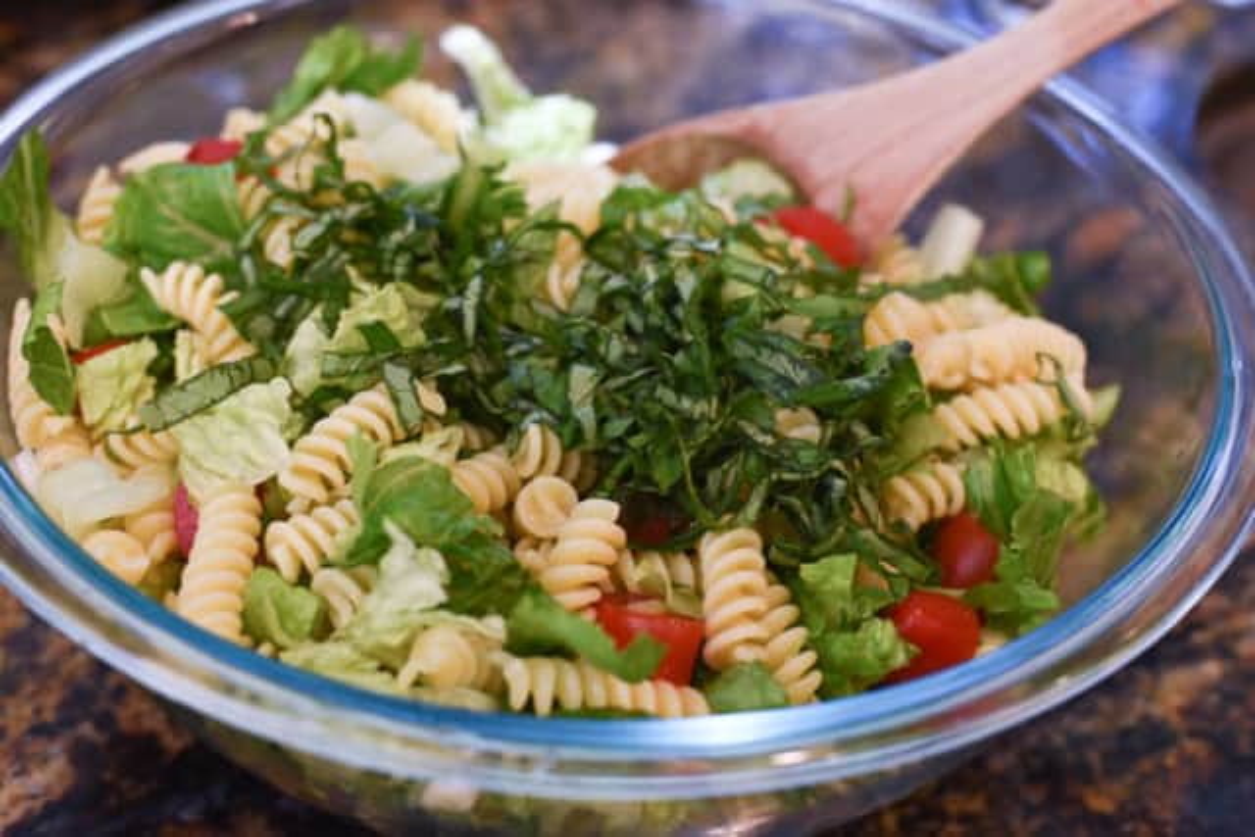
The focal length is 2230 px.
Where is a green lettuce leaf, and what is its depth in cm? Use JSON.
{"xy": [577, 638], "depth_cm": 39.0}
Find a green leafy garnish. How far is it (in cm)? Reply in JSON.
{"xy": [344, 69], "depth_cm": 55.3}
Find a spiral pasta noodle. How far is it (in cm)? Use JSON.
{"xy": [593, 689], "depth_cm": 39.9}
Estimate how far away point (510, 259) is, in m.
0.476
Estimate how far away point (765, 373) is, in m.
0.449
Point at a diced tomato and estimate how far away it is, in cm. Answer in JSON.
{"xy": [655, 628], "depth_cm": 41.7}
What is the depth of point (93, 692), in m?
0.473
